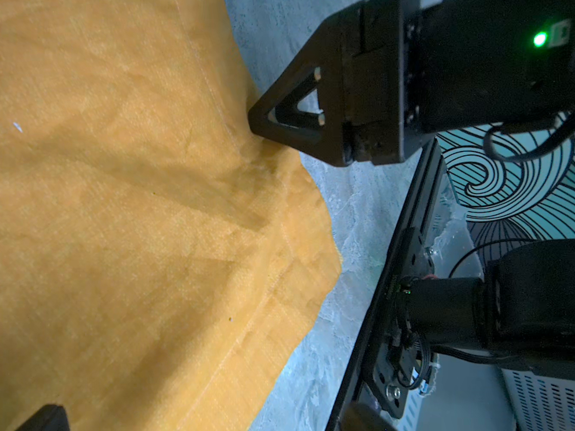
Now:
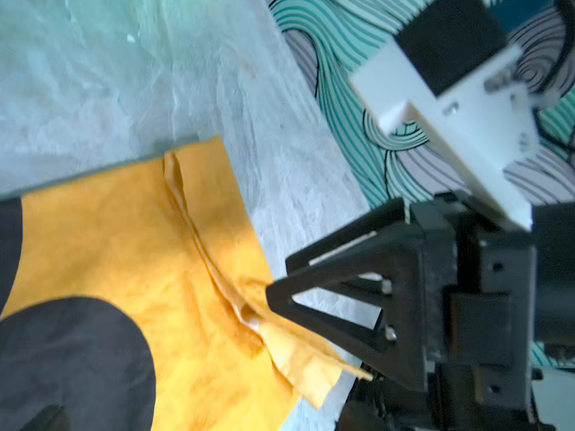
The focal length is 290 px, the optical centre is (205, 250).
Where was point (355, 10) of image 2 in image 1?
out of view
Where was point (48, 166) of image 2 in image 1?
out of view
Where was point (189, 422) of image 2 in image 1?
[125, 395]
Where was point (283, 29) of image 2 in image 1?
out of view
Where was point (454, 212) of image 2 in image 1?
moved
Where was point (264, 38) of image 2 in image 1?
out of view
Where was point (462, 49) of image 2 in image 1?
moved
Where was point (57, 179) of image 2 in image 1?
out of view
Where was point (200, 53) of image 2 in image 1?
out of view
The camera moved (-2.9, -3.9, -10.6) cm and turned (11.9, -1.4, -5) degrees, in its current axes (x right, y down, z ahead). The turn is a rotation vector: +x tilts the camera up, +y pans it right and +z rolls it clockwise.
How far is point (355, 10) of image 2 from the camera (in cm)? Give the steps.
In image 1: out of view, so can't triangulate
Depth ~ 48.4 cm
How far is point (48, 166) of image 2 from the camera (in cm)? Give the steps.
In image 1: out of view, so can't triangulate
Depth ~ 21.5 cm
